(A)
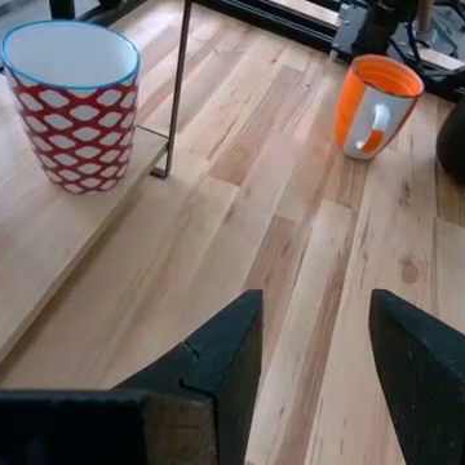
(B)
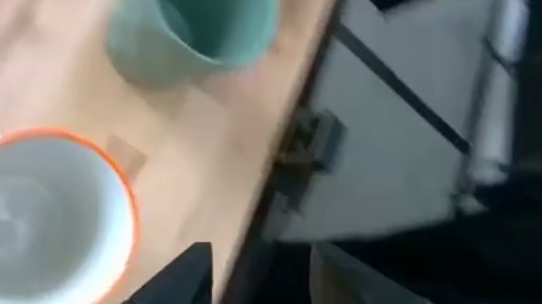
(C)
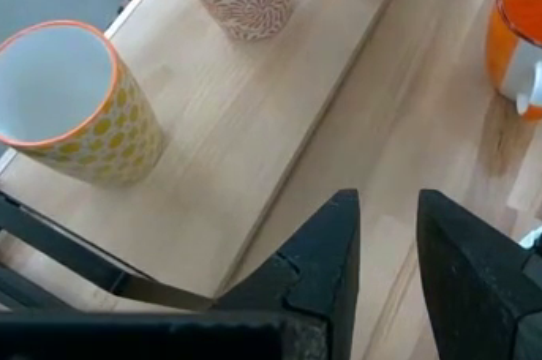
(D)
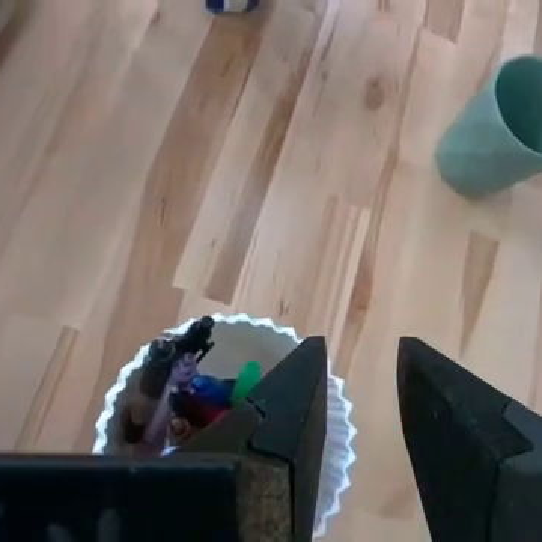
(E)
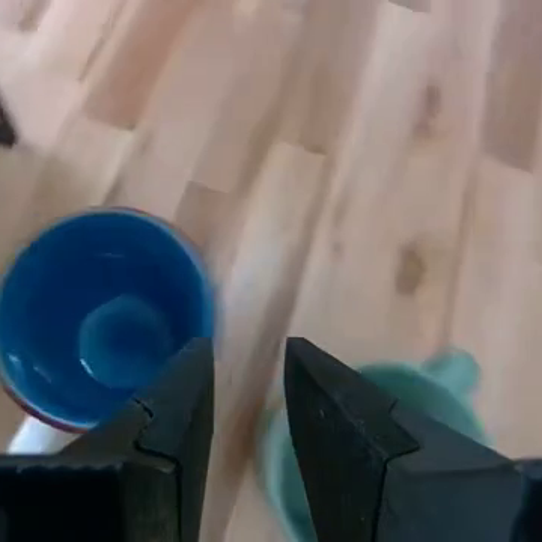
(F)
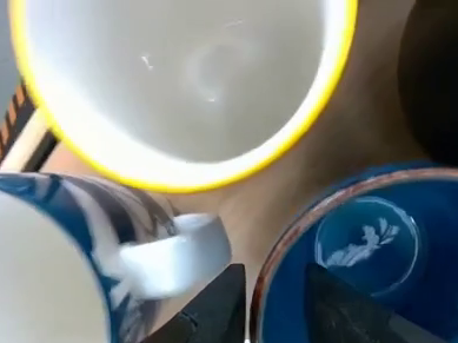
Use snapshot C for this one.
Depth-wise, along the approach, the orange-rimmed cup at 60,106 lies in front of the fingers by 20.8 cm.
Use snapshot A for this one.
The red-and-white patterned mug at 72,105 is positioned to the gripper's left.
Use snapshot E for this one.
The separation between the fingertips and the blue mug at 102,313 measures 18.2 cm.
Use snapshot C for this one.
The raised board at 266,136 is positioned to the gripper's left.
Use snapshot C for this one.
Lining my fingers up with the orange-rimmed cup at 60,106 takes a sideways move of 19.2 cm left.
